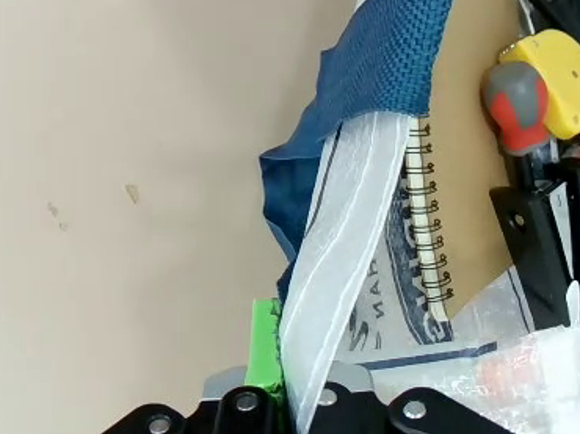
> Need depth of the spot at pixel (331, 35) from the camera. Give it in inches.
Estimated at 13.4 in.
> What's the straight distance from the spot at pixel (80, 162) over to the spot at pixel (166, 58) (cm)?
The distance is about 8.9 cm.
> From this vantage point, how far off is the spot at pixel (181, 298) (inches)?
It's about 14.2 in away.
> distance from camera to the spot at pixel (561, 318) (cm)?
Its depth is about 28.0 cm.
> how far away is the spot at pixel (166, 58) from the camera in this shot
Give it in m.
Approximately 0.348 m.
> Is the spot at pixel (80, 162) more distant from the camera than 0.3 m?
Yes
